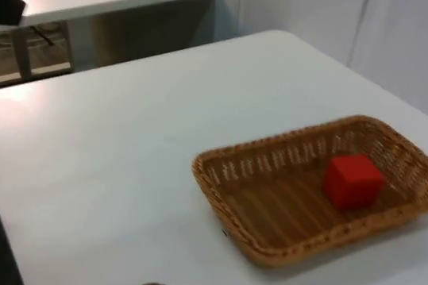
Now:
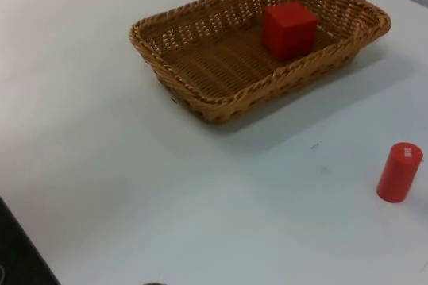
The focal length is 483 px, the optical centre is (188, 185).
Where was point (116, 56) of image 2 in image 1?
[174, 175]
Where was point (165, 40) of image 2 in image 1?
[226, 172]
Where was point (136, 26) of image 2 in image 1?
[201, 158]
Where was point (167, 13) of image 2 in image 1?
[233, 147]
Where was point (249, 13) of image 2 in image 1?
[313, 154]
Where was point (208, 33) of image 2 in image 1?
[269, 169]
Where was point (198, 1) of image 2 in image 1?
[263, 140]
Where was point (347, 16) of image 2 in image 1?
[414, 174]
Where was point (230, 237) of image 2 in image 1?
out of view
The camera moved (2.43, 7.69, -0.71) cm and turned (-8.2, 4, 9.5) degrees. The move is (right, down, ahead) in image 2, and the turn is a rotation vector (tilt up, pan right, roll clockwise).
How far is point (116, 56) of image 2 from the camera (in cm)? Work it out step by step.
Same point in image 1: (174, 175)
Lens distortion: small
Corrected for the turn = (174, 175) rotated by (8.2, -4, -9.5) degrees = (133, 111)
Shift in y = 111 - 56 = 55 px
Pixels from centre = 111 - 185 = -74 px
Depth = (focal length · move down - pixels from centre · move ahead) / shift = (483 · 7.69 - (-74) · (-0.71)) / 55 = (3714.27 - 52.54) / 55 = 3661.73 / 55 = 66.6 cm
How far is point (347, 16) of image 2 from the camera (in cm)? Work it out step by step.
Same point in image 1: (414, 174)
Lens distortion: small
Corrected for the turn = (414, 174) rotated by (8.2, -4, -9.5) degrees = (368, 71)
Shift in y = 71 - 16 = 55 px
Pixels from centre = 71 - 185 = -114 px
Depth = (focal length · move down - pixels from centre · move ahead) / shift = (483 · 7.69 - (-114) · (-0.71)) / 55 = (3714.27 - 80.94) / 55 = 3633.33 / 55 = 66.1 cm
